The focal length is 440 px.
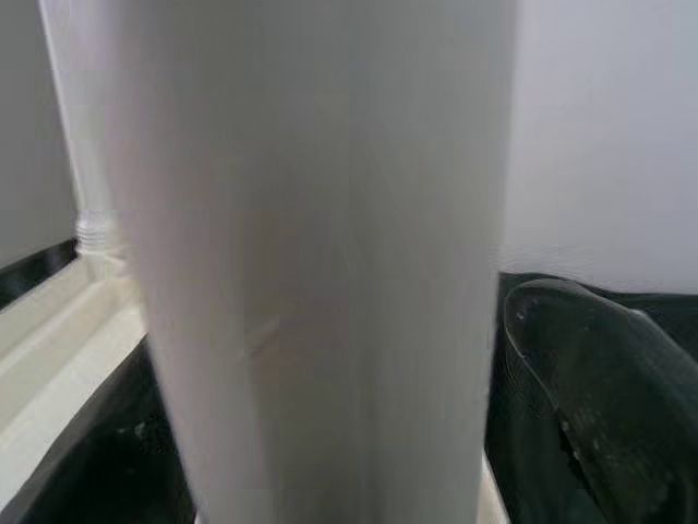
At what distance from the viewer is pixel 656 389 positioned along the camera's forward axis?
64 mm

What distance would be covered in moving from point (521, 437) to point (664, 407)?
39 millimetres

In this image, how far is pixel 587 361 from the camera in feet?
0.220

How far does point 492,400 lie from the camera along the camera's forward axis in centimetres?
8.1

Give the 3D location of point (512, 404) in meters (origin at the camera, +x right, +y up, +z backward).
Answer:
(0.031, -0.028, -0.083)

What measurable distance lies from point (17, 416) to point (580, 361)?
1.090 ft

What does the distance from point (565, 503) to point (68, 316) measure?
0.413 m

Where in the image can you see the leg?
(317, 263)

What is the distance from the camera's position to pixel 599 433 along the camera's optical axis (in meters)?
0.067

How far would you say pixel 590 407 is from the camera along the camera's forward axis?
2.63 inches

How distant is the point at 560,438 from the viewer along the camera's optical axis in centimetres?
8.0

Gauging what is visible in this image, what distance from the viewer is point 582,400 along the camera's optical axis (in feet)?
0.221

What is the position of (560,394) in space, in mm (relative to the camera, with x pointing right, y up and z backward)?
(35, -23, -71)

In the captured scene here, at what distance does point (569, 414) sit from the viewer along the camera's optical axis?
7.2 centimetres

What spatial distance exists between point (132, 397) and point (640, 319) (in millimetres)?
88
